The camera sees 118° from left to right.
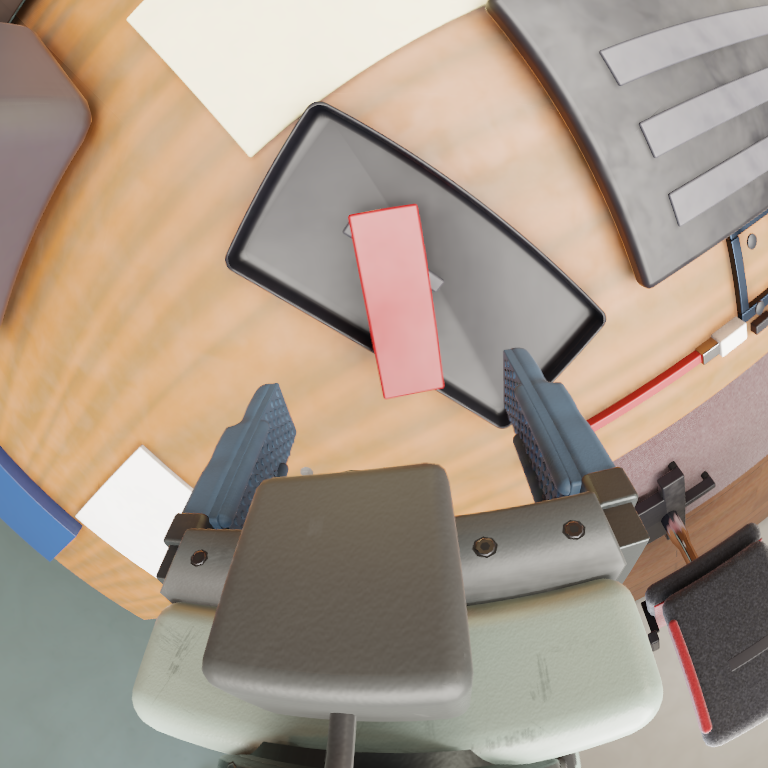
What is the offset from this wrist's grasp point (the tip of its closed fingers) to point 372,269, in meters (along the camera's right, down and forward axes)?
(-0.011, -0.077, 0.072)

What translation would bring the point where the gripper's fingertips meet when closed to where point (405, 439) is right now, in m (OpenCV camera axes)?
(0.017, 0.051, 0.207)

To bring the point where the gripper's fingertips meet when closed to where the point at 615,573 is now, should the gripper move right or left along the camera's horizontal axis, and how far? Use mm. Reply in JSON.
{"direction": "right", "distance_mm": 38}

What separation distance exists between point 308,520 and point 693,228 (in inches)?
13.62

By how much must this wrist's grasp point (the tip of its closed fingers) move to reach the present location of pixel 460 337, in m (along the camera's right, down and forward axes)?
(0.060, -0.043, 0.145)

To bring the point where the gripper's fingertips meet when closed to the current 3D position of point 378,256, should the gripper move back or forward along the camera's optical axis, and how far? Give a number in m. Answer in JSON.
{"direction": "forward", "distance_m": 0.069}

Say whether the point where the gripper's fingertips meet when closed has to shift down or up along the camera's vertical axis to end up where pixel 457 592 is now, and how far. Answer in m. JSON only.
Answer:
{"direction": "down", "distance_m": 0.019}

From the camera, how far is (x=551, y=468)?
9.0 centimetres

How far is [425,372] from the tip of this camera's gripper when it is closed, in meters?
0.106

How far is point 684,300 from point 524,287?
181 millimetres

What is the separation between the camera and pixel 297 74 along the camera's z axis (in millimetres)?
194

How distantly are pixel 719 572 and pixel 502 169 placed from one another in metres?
1.604

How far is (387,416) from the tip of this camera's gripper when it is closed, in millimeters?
194

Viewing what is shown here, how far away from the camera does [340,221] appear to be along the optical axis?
0.838 ft

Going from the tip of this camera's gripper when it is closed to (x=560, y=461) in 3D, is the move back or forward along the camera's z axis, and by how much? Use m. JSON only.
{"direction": "back", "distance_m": 0.068}

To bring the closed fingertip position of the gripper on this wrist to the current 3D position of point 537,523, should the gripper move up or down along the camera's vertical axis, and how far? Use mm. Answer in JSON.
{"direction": "down", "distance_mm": 23}

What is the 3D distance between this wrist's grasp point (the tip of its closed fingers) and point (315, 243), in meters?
0.163

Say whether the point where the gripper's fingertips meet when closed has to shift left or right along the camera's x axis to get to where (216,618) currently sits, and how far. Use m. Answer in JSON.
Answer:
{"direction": "left", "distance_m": 0.025}

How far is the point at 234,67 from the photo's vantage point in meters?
0.187

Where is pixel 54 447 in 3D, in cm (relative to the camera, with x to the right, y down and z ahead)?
(-50.1, 9.7, 40.4)
